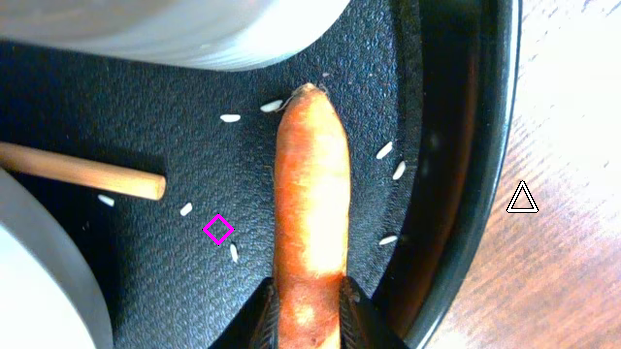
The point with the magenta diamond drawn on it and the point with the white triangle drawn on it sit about 10.8 centimeters from each other.
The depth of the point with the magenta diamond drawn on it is 11.3 centimeters.
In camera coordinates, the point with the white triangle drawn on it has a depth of 11.0 centimeters.
